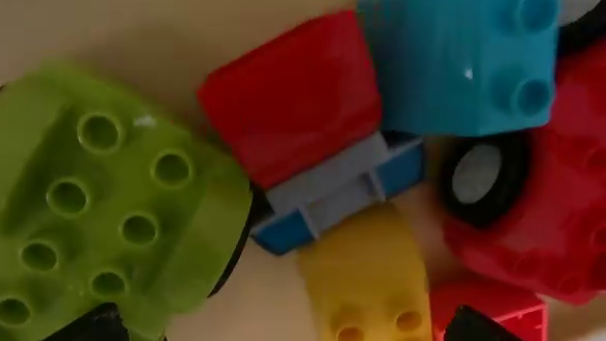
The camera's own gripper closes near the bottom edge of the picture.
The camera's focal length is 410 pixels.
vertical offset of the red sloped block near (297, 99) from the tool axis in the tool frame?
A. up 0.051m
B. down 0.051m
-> A
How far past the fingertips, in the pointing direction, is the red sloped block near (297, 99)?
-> 0.010m.
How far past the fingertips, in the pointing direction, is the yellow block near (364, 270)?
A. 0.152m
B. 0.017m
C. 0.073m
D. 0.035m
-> B
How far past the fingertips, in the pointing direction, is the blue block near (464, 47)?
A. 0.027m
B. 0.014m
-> B
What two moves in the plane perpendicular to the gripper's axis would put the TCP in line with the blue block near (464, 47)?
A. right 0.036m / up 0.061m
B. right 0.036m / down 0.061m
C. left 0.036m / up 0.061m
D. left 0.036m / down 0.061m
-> A
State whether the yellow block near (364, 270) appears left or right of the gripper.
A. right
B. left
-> A
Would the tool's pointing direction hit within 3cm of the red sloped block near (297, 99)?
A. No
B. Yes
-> A
